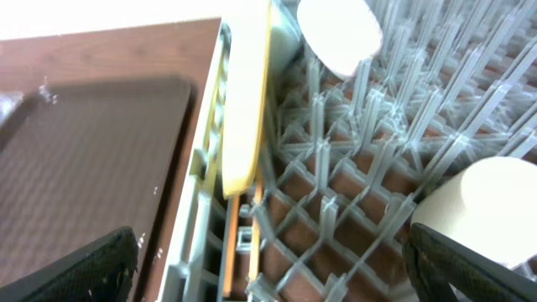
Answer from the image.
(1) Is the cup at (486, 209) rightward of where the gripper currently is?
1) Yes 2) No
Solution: 1) Yes
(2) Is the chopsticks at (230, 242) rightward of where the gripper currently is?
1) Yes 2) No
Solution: 2) No
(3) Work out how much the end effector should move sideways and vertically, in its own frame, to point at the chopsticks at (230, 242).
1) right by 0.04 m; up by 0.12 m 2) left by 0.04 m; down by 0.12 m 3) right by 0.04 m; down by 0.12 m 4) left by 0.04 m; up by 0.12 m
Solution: 2) left by 0.04 m; down by 0.12 m
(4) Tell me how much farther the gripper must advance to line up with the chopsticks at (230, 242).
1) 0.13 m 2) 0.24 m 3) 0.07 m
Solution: 1) 0.13 m
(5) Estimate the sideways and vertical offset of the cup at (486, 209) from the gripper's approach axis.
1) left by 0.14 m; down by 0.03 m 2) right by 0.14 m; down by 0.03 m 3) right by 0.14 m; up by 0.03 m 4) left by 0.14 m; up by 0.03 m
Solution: 2) right by 0.14 m; down by 0.03 m
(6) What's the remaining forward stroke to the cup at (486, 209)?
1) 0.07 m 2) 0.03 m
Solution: 1) 0.07 m
